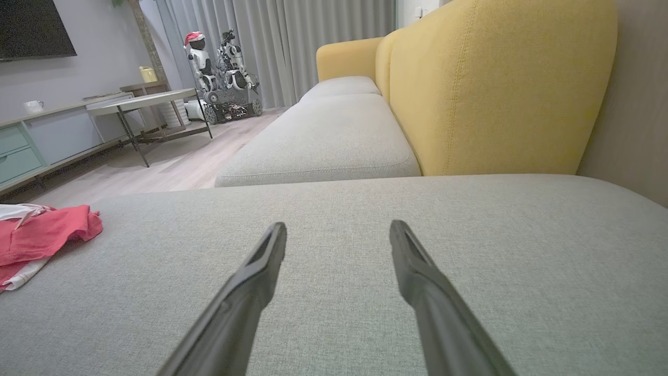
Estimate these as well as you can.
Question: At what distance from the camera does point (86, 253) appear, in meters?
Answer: Around 0.350 meters.

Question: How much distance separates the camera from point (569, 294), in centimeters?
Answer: Estimated at 21.9 centimeters.

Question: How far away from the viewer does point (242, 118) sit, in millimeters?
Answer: I'd say 3224 millimeters.

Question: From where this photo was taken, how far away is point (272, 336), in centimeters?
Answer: 21.6 centimeters.

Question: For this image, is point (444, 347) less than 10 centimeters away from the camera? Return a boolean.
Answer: True

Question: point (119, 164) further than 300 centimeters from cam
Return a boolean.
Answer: False

